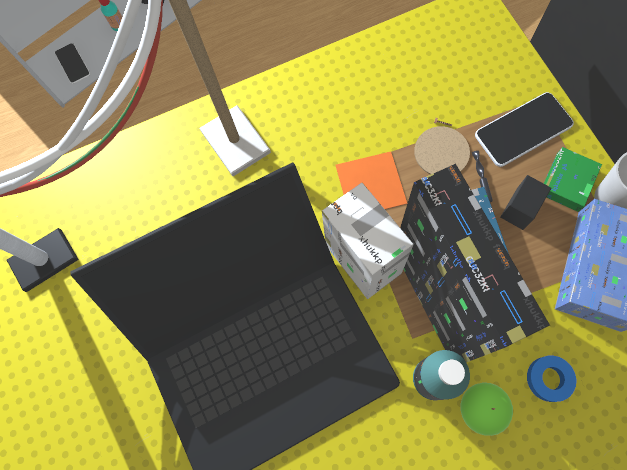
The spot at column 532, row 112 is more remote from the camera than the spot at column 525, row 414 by 0.134 m.
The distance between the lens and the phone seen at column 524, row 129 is 0.917 m.
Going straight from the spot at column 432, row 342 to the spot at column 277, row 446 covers 0.272 m.
